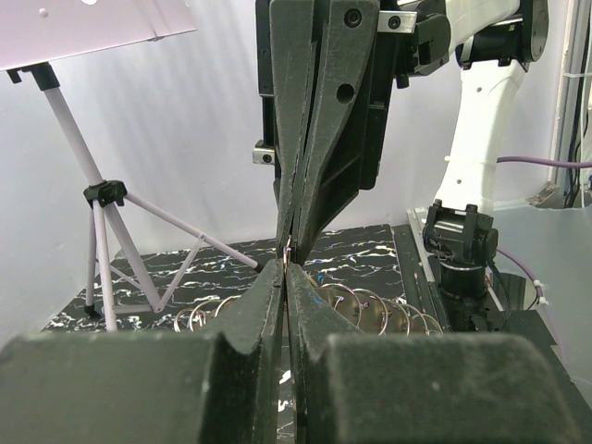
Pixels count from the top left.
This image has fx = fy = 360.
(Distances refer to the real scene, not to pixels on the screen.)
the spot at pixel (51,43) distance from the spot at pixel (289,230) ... 43.5cm
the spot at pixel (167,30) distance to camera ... 44.6cm
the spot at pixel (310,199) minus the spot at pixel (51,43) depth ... -25.7cm
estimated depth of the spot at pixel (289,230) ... 15.8cm
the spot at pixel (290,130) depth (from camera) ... 16.2cm
